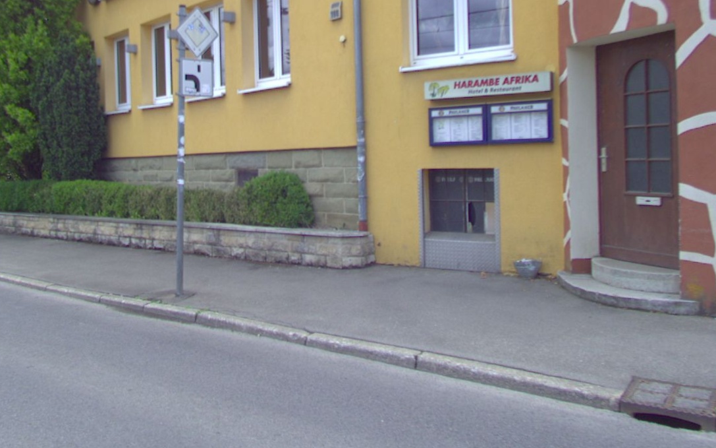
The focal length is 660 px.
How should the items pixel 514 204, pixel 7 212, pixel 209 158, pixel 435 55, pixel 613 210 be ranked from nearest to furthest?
pixel 613 210 → pixel 514 204 → pixel 435 55 → pixel 209 158 → pixel 7 212

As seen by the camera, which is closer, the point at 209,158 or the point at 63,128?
the point at 209,158

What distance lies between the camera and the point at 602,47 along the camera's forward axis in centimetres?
731

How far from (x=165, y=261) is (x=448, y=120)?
446 cm

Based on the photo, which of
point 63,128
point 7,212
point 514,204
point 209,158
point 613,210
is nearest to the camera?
point 613,210

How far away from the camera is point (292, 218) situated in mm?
9107

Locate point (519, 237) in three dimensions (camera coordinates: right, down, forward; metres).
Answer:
(1.77, 0.13, 7.84)

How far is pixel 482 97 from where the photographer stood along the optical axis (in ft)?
25.9

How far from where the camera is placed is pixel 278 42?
32.3 feet

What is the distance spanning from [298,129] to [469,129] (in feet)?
8.32

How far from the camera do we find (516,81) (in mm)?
7571

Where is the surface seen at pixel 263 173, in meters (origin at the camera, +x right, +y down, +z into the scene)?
(-1.45, -0.74, 10.04)

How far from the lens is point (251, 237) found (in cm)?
926

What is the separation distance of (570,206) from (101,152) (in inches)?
375

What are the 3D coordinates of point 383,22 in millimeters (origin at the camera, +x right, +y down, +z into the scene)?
(318, -2477, 8316)

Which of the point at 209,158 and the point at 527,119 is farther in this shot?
the point at 209,158

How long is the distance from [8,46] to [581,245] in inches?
445

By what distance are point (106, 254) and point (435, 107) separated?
19.0ft

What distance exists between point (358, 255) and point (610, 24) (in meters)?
3.74

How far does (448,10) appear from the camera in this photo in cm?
829

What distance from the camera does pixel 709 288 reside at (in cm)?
622

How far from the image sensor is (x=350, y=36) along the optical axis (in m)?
8.52
